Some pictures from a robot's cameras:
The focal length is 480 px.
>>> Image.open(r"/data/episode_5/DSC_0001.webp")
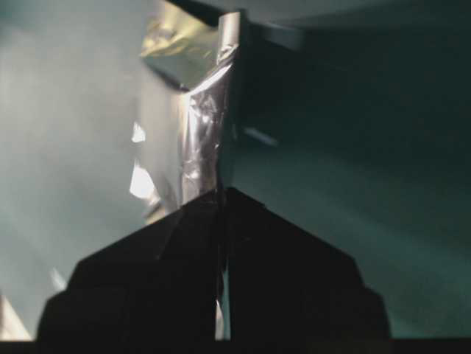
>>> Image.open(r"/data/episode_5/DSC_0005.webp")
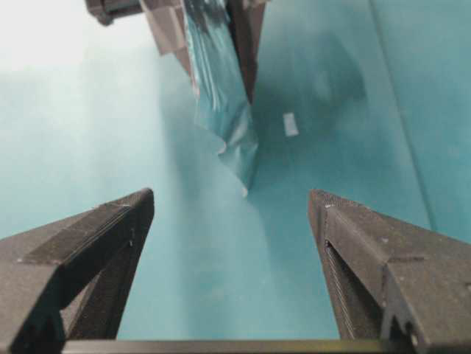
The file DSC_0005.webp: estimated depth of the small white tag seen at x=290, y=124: 37.9 cm
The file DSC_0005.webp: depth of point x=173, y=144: 37.9 cm
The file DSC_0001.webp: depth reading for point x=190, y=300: 9.7 cm
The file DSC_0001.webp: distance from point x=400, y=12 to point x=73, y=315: 15.2 cm
